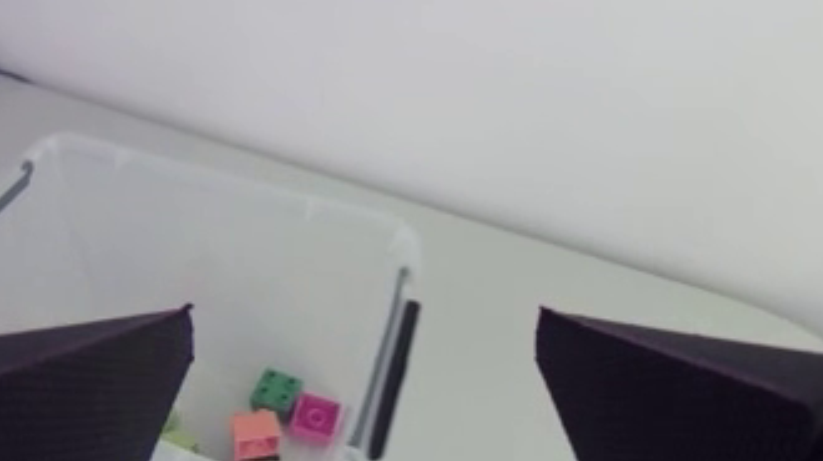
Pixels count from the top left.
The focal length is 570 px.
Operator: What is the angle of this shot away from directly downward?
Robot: About 49 degrees
